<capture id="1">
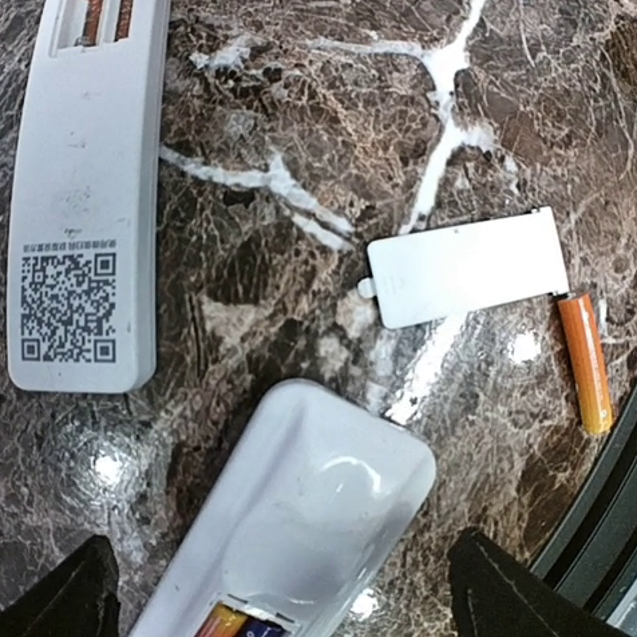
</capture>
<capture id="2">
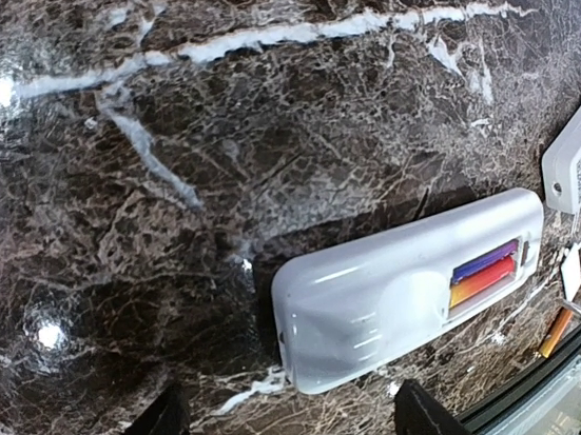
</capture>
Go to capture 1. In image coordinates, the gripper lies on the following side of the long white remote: right.
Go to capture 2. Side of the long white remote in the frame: right.
